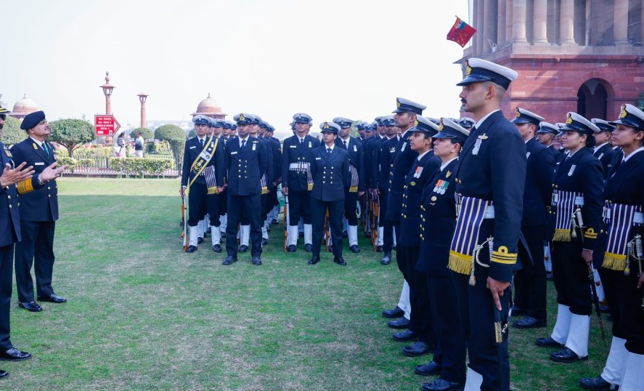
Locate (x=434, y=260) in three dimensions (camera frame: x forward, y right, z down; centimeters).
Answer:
(476, 95, 55)

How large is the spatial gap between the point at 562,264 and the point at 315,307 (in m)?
2.89

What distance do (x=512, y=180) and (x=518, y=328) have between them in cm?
354

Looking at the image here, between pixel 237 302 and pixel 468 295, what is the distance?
13.2 feet

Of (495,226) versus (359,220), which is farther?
(359,220)

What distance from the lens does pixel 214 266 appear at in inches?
366

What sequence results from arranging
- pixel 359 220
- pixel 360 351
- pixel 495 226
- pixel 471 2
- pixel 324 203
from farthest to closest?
pixel 471 2 > pixel 359 220 > pixel 324 203 > pixel 360 351 > pixel 495 226

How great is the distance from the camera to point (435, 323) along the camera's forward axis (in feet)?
16.1

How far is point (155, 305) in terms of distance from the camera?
6990 mm

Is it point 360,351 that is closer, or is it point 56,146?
point 360,351

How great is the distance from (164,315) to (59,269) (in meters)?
3.13

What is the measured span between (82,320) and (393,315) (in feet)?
11.8

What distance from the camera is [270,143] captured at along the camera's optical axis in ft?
38.4

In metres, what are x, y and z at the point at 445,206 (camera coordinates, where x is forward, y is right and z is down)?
(4.78, 1.05, 0.09)

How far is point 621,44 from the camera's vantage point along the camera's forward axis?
2276 centimetres

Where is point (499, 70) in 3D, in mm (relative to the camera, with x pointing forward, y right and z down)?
(3700, 1157, -817)

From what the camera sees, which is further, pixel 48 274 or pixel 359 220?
pixel 359 220

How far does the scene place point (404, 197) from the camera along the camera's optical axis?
595cm

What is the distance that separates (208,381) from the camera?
4805 mm

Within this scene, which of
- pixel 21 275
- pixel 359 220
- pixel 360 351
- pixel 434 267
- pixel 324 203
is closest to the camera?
pixel 434 267

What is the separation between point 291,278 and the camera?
8.47m

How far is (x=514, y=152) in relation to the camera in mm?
3510

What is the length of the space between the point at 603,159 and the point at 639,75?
1815 centimetres
